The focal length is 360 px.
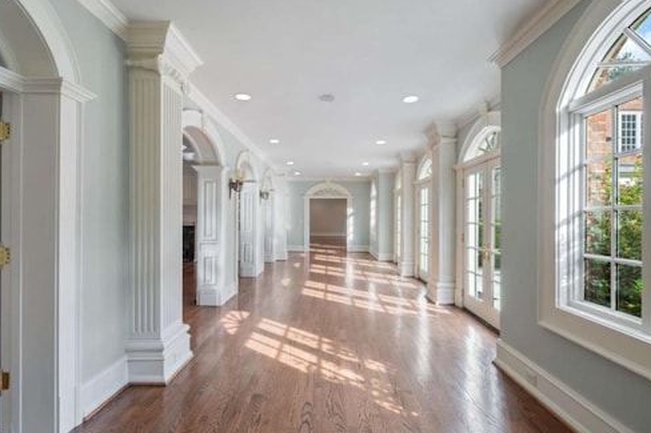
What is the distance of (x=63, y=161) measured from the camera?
212 cm

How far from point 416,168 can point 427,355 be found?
515 centimetres

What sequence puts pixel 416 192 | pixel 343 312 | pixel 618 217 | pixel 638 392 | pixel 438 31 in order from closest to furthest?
pixel 638 392 < pixel 618 217 < pixel 438 31 < pixel 343 312 < pixel 416 192

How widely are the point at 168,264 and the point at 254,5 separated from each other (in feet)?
6.82

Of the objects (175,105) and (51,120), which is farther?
(175,105)

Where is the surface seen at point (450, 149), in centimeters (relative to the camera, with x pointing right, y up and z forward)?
(191, 102, 544)

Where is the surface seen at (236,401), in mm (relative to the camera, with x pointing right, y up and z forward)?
(-640, -1337, 2567)

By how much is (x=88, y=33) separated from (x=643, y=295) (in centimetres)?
369

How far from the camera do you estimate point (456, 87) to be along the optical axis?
3910 millimetres

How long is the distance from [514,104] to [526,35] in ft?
1.72

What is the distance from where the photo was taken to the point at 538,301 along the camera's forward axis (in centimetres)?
260

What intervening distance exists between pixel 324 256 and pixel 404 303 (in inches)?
239

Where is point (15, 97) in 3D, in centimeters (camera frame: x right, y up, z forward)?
(-181, 69, 207)

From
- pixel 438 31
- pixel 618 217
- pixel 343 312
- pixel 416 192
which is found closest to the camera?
pixel 618 217

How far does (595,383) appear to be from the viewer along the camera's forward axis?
6.85 ft

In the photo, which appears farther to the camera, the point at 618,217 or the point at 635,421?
the point at 618,217

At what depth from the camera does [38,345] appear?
2087mm

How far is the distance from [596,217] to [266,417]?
254 centimetres

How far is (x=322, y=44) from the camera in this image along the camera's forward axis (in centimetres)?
294

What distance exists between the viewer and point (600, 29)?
2.07 metres

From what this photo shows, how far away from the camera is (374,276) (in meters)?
7.99

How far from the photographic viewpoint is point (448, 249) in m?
5.56

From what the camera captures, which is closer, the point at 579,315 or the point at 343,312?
the point at 579,315
